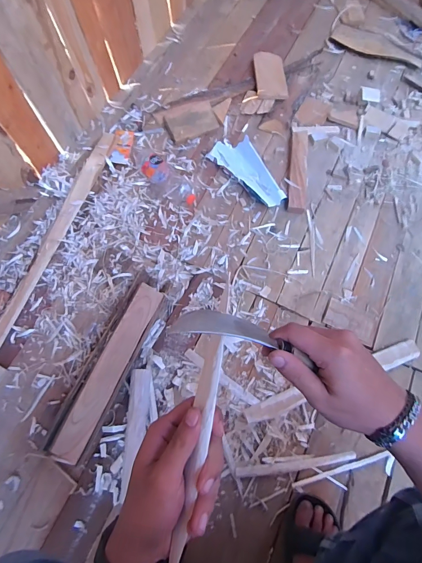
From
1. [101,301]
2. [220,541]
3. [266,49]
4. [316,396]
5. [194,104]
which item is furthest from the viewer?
[266,49]

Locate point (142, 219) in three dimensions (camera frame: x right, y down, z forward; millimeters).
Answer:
(-186, -169, 896)

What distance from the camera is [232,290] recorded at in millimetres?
826

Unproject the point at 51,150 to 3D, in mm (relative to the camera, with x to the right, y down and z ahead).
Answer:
(-426, -351, 878)

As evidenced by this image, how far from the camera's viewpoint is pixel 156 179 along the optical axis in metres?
0.937

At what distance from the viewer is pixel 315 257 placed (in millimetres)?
881

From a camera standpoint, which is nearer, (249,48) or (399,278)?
(399,278)

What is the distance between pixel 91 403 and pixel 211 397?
504 millimetres

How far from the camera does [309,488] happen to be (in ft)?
2.242

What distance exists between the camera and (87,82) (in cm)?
89.5

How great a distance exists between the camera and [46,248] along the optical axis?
0.803 m

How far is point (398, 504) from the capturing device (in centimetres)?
38.3

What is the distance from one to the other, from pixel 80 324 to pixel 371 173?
0.919 meters

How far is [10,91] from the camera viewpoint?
0.710 m

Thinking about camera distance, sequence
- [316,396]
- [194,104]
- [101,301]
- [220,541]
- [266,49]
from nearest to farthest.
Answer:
[316,396] < [220,541] < [101,301] < [194,104] < [266,49]

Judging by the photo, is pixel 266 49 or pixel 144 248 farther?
pixel 266 49

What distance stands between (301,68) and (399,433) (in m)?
1.217

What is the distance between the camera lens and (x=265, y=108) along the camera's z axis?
3.420 ft

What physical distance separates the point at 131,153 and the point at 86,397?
26.47 inches

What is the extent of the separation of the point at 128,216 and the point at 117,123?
31.8 centimetres

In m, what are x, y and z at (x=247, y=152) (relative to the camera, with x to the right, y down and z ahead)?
(0.110, -0.384, 0.978)

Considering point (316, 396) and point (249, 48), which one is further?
point (249, 48)

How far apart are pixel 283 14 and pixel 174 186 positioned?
87.1 centimetres
